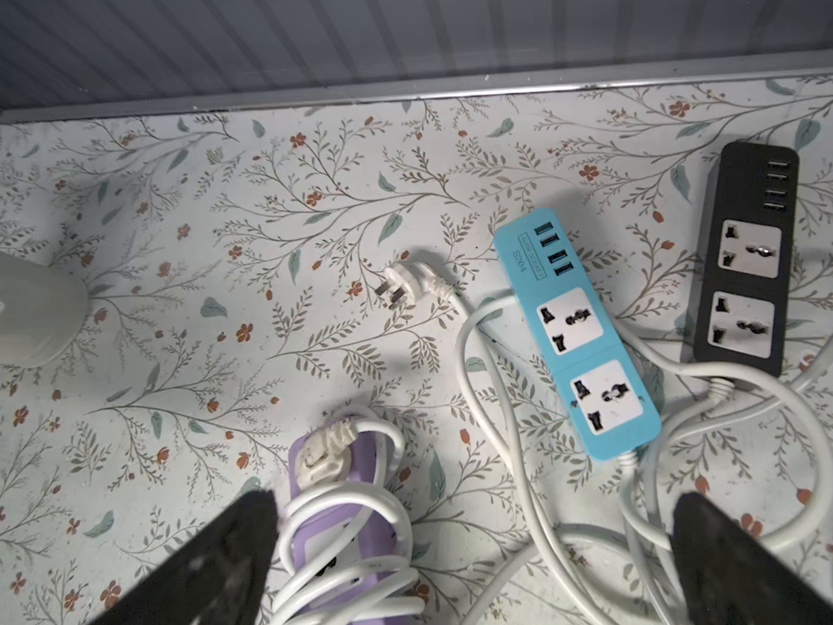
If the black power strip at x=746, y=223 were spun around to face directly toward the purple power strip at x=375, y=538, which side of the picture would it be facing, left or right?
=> left
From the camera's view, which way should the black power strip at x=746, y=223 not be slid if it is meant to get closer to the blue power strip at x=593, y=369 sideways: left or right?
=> right
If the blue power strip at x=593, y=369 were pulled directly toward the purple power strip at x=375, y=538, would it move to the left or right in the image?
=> left
